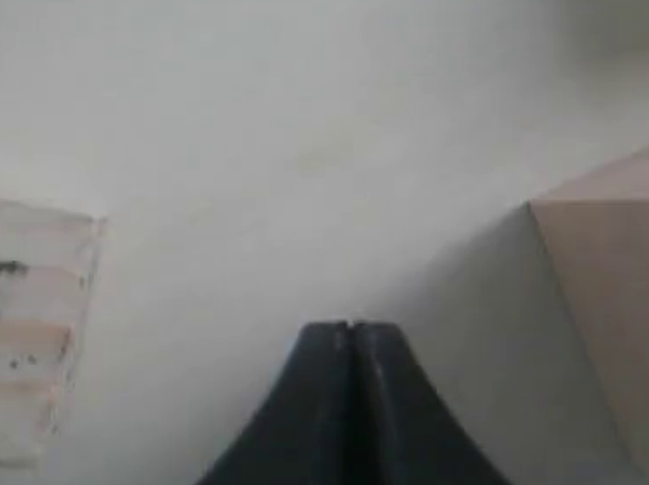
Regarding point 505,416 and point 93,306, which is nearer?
point 93,306

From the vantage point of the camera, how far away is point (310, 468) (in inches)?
3.23

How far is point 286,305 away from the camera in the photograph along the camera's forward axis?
222 mm

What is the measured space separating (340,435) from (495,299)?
14.8 cm

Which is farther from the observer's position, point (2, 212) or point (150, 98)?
point (150, 98)

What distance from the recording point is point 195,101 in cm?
21.6

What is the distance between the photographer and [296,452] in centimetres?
8.4

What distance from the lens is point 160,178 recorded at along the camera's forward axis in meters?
0.215

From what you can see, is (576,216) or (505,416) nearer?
(576,216)

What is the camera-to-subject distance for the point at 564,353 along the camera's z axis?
0.237 metres

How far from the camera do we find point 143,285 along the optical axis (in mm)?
216

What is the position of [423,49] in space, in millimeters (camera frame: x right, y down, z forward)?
(27, -52, 228)

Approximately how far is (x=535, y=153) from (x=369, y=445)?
160mm

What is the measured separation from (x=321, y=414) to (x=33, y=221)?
9.1 cm

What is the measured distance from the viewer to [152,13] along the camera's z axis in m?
0.214

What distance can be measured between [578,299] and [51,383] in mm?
135

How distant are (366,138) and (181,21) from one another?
5.6 centimetres

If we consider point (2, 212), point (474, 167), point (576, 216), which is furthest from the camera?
point (474, 167)

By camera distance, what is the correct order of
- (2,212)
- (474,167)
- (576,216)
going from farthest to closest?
(474,167)
(576,216)
(2,212)

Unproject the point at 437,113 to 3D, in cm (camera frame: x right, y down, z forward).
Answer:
(3.1, -3.5, 22.9)

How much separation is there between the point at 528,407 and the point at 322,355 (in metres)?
0.145

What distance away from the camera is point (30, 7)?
20.8 centimetres

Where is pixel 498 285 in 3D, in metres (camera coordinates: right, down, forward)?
(0.047, 0.012, 0.233)
